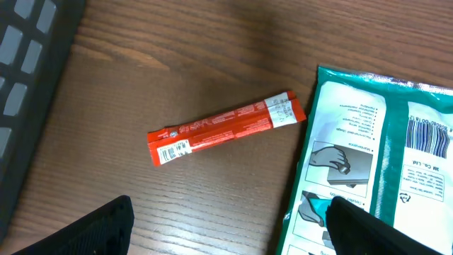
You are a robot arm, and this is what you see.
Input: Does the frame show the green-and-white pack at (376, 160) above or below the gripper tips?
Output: above
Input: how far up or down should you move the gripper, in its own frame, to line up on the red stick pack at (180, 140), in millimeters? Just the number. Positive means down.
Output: 40
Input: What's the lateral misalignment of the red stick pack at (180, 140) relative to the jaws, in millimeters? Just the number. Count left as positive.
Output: 47
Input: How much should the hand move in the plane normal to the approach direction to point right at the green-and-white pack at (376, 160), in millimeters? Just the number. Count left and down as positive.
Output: (-130, 41)
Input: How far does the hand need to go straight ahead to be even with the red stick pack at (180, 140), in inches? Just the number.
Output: 5.1
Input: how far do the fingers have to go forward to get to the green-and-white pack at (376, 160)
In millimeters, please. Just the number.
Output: 96
